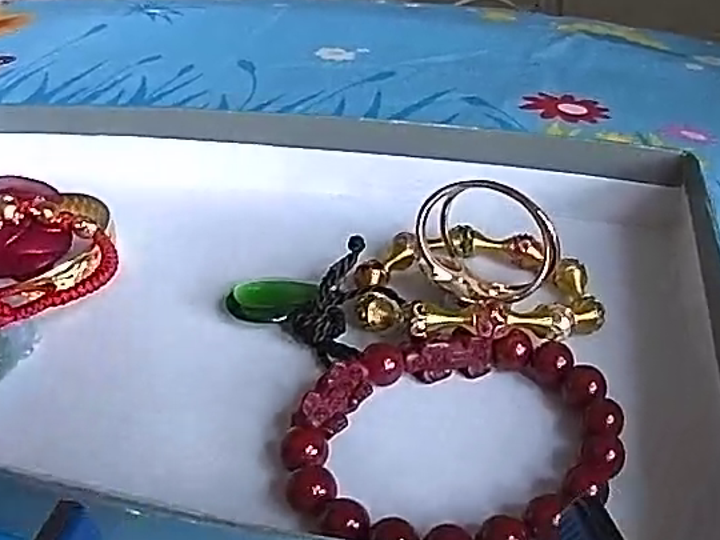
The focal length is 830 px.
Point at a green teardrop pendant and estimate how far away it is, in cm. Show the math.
Position in the image: (260, 300)
Opposite edges: (224, 302), (312, 302)
Size in the image = 312 − 224 = 88 px
Physical size ≈ 2.6 cm
Depth = focal length × physical size ÷ size in the image = 830 × 2.6 ÷ 88 = 24.5 cm
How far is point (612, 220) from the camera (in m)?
0.276
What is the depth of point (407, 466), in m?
0.199
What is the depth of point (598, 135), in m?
0.347
